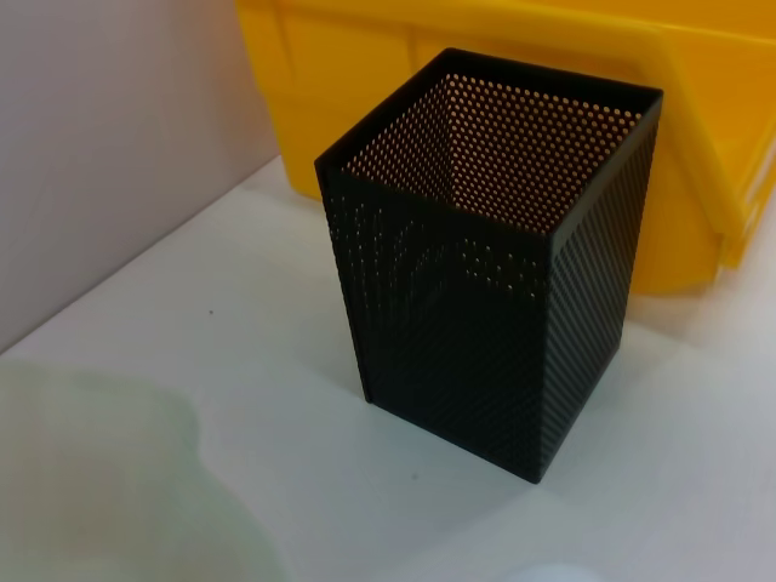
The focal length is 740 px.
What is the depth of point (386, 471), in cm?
26.8
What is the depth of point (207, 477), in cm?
27.4
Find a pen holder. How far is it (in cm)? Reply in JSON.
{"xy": [496, 292], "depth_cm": 20.3}
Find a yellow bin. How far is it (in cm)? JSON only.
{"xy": [364, 72], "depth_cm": 30.0}
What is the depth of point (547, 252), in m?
0.18
